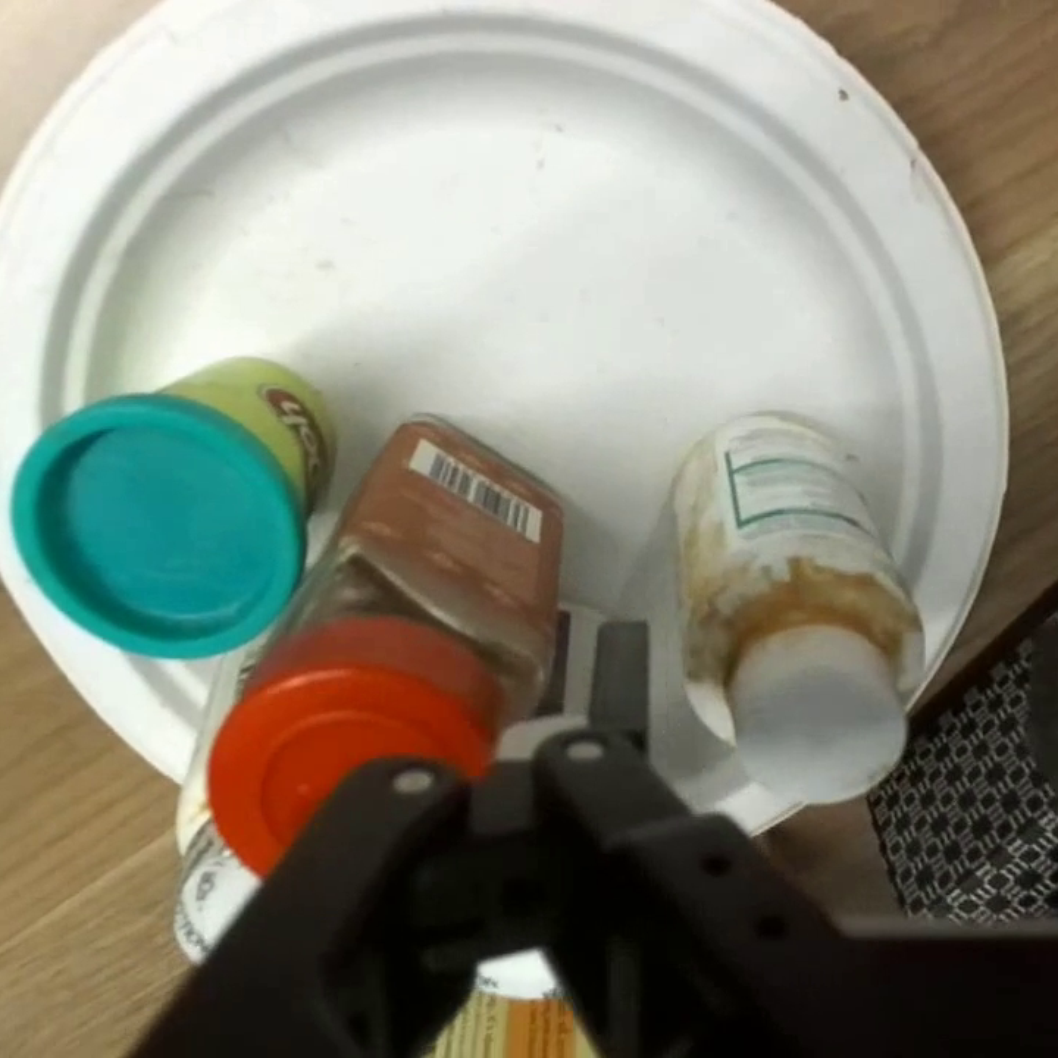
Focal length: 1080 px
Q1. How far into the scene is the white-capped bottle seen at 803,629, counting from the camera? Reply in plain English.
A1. Relative to the camera, the white-capped bottle seen at 803,629 sits at a depth of 170 millimetres.

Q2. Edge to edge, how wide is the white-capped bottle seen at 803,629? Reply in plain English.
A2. For the white-capped bottle seen at 803,629, the width is 38 millimetres.

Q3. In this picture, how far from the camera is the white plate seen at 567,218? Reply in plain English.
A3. The white plate seen at 567,218 appears at a camera distance of 224 millimetres.

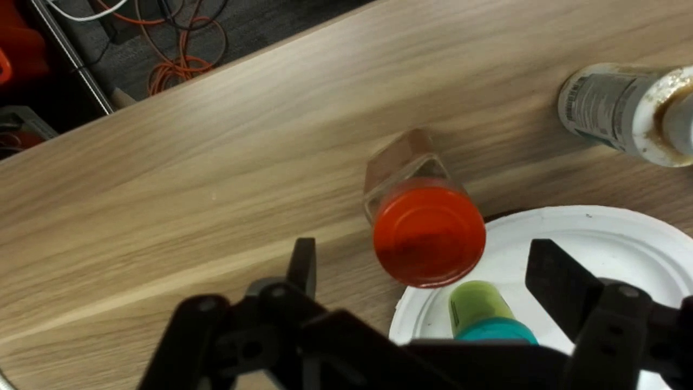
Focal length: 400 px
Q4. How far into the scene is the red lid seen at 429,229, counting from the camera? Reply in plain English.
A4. Relative to the camera, the red lid seen at 429,229 sits at a depth of 153 millimetres.

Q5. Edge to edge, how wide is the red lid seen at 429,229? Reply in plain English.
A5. For the red lid seen at 429,229, the width is 43 millimetres.

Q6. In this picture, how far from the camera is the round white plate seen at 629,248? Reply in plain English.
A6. The round white plate seen at 629,248 appears at a camera distance of 245 millimetres.

